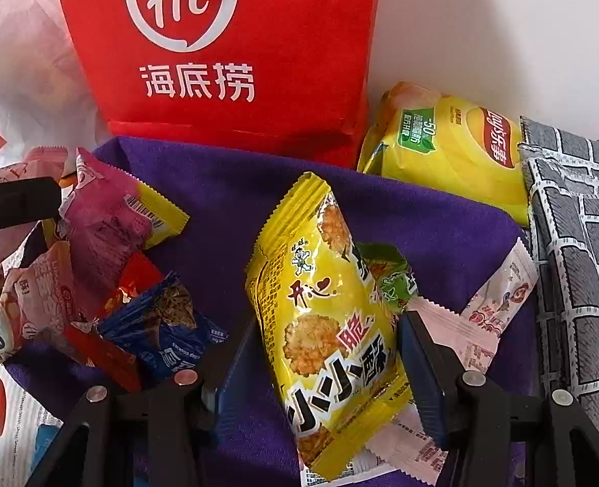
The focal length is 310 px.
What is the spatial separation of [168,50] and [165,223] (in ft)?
0.39

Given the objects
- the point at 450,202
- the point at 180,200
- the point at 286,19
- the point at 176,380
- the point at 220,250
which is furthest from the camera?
the point at 180,200

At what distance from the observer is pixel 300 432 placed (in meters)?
0.09

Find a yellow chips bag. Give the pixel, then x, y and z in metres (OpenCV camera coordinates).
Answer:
(456,145), at (0.115, -0.072, 0.203)

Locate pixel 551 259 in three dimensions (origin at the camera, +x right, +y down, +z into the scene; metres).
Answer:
(0.148, 0.011, 0.141)

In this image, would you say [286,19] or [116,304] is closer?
[286,19]

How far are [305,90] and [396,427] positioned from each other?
0.18m

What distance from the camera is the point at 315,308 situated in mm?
90

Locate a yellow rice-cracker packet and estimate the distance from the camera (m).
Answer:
[329, 319], 0.089 m

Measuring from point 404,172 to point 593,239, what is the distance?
0.17m

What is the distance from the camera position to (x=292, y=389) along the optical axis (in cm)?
8.7

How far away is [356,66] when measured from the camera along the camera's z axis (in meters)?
0.15

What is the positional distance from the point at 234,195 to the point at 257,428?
15.8 centimetres

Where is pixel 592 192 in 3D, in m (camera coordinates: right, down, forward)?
(0.236, -0.041, 0.169)

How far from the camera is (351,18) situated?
12.4 cm

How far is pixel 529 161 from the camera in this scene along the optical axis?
0.17m

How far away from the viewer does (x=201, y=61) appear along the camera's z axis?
16.6cm

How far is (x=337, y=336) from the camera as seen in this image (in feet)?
0.29

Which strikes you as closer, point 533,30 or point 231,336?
point 231,336
